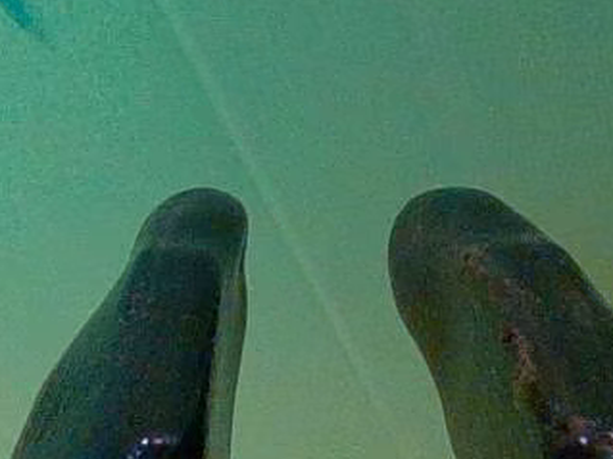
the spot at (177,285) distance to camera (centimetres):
7.3
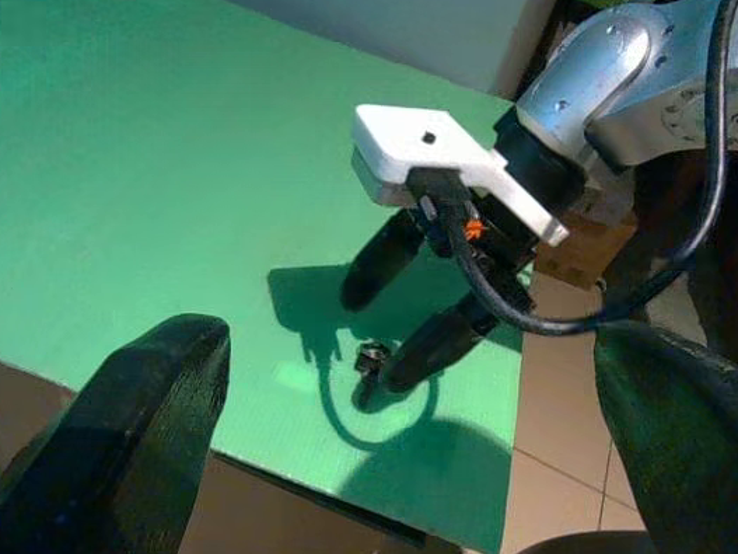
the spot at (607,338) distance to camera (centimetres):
9.9
